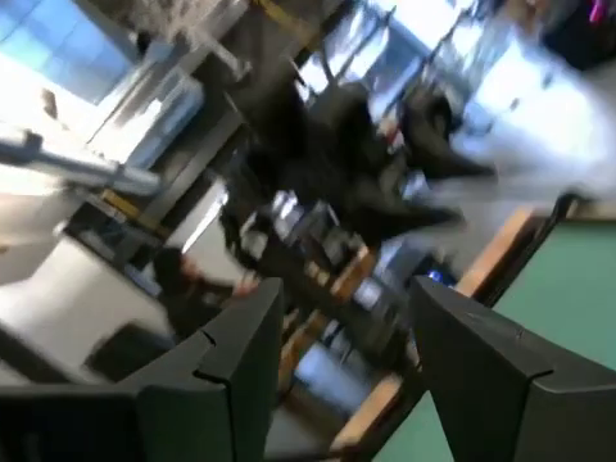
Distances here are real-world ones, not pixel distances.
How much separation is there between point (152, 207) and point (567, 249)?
13.974 feet

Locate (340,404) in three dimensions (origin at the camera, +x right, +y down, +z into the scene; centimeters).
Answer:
(15.1, 80.2, 192.3)

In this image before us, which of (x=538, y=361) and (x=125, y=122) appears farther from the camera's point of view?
(x=125, y=122)

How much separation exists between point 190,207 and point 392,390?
12.836 ft

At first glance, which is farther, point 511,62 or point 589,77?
point 511,62

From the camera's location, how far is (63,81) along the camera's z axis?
2740mm

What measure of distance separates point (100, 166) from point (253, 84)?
125.86 inches

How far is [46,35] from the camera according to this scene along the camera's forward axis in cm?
239.6

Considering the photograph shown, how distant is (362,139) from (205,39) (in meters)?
4.47

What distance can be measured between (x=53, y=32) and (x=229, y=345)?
3010 mm

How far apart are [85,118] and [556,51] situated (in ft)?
12.74

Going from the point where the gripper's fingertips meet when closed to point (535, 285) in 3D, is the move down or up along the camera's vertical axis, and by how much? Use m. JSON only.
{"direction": "down", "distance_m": 0.070}

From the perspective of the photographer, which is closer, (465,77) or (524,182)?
(524,182)

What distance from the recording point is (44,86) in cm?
261.2

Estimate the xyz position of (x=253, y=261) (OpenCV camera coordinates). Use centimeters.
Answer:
(-8.6, 4.8, 66.8)

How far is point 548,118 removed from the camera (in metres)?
3.55

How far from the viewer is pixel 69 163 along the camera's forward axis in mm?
2652

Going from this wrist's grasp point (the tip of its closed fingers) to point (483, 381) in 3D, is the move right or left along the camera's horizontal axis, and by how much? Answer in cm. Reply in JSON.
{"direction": "right", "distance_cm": 1.7}

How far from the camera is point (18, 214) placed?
292.9cm

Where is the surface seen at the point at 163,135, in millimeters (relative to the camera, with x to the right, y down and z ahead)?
(-1492, -989, 4357)

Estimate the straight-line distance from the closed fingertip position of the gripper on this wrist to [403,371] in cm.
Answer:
68.5

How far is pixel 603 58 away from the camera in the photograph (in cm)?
329.1

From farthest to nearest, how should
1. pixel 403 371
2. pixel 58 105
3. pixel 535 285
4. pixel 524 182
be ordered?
pixel 524 182
pixel 58 105
pixel 403 371
pixel 535 285

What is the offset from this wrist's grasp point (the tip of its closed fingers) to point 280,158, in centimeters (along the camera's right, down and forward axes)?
(-3.8, -8.5, 27.6)

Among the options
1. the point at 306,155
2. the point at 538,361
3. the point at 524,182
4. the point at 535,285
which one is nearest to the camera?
the point at 538,361

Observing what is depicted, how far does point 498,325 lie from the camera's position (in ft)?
0.25

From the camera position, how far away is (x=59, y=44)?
2.52 m
